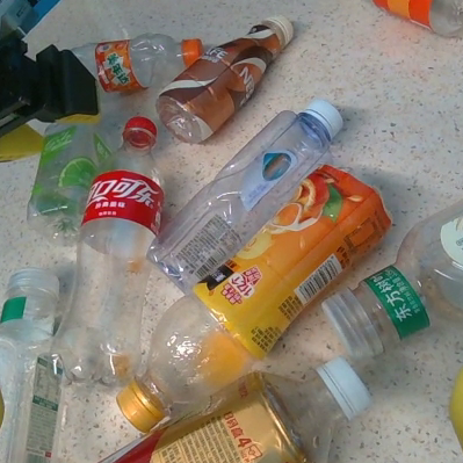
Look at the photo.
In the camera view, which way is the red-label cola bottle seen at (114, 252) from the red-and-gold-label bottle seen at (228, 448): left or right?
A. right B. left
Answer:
B
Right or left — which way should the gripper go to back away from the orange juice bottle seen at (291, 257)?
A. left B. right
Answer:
A
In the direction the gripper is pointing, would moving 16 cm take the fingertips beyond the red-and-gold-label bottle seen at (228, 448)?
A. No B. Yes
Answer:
B
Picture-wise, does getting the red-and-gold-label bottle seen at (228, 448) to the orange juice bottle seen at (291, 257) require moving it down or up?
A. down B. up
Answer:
B
